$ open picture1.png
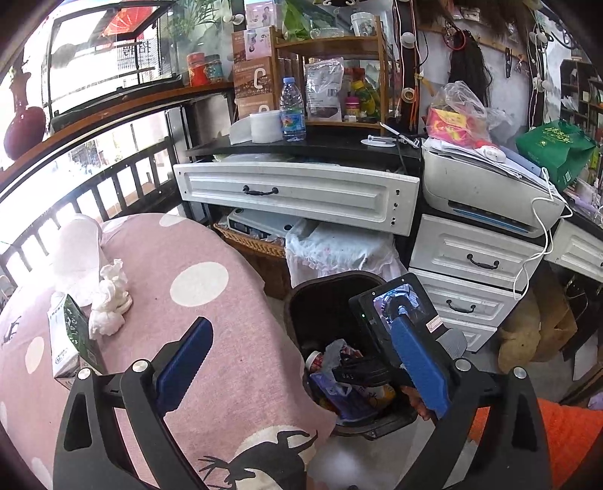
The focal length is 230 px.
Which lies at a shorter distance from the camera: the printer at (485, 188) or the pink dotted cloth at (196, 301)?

the pink dotted cloth

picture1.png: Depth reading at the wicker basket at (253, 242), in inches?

34.3 in

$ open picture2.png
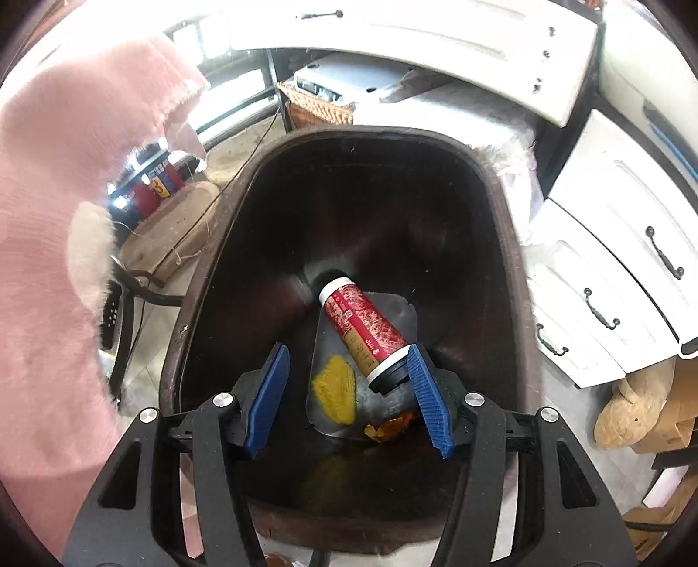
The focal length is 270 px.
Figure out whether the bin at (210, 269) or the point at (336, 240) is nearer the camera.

the bin at (210, 269)

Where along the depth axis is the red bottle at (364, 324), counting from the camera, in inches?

14.6 in

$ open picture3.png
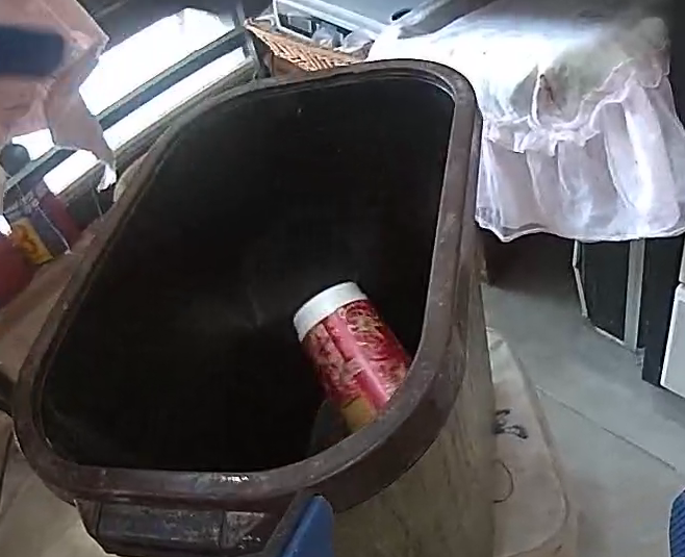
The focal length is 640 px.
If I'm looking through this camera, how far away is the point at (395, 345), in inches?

18.0 in

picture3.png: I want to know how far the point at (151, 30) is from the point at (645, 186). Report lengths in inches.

56.0 in

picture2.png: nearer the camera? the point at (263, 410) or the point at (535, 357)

the point at (263, 410)

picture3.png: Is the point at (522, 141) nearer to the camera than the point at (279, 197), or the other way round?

the point at (279, 197)

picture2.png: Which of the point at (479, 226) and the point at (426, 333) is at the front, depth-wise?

the point at (479, 226)

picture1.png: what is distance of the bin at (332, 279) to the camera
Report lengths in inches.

18.1 in

